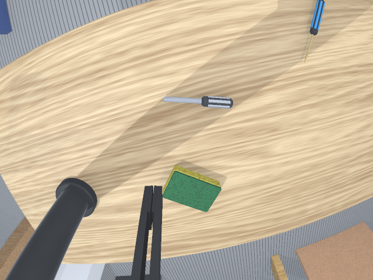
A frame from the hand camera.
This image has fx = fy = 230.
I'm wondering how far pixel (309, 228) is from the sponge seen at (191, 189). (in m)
Roughly 1.801 meters in a straight line.
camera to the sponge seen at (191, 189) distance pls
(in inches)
Roughly 15.3 inches from the viewpoint.
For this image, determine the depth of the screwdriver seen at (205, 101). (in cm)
Looks like 34.1 centimeters.
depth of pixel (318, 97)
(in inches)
It's roughly 14.1 inches from the lens.
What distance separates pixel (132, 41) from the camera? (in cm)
Its depth is about 31.9 centimeters.
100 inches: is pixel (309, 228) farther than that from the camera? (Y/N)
N
